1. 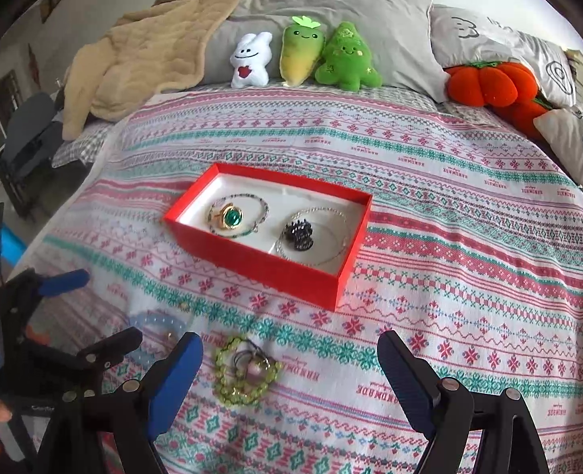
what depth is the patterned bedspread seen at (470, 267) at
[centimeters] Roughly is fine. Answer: 21 cm
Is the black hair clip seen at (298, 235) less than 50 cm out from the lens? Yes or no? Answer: yes
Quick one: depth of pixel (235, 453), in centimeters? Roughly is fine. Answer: 12 cm
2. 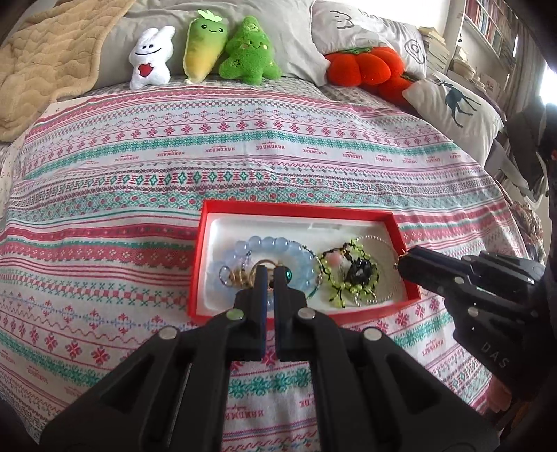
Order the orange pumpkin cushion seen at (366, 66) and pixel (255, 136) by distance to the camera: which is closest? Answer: pixel (255, 136)
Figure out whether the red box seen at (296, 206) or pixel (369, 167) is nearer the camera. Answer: the red box seen at (296, 206)
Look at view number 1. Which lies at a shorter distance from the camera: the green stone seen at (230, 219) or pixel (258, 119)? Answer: the green stone seen at (230, 219)
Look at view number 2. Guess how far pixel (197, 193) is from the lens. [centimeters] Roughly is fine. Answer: 22 cm
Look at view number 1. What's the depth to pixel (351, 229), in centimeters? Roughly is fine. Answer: 21 cm
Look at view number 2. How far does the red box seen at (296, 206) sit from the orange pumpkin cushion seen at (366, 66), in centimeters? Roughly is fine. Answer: 69 cm
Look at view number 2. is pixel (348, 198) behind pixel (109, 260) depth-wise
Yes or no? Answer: yes
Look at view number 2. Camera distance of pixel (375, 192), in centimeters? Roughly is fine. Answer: 29 cm
